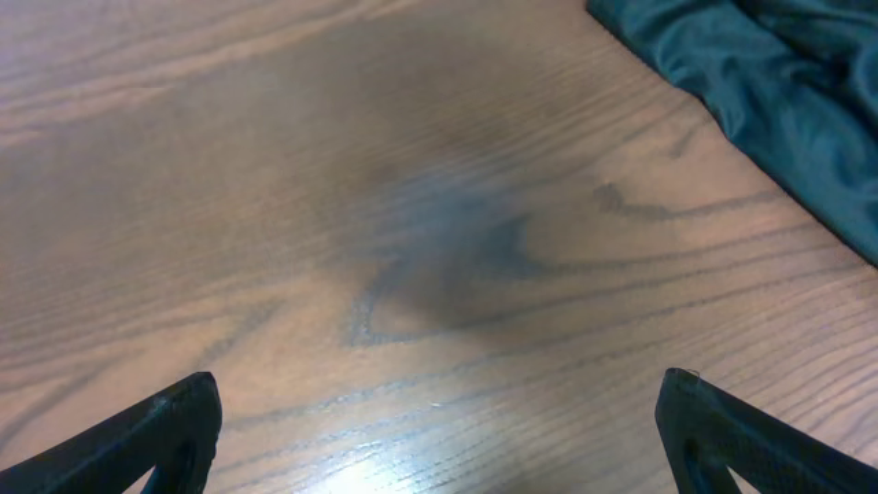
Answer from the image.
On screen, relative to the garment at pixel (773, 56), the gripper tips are lower.
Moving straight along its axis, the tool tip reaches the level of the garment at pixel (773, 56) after 21.2 cm.
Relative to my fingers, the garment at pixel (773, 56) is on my right.
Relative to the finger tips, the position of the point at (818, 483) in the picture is lower.
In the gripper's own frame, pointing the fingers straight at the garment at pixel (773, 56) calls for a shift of 19.8 cm to the right and 6.4 cm up.
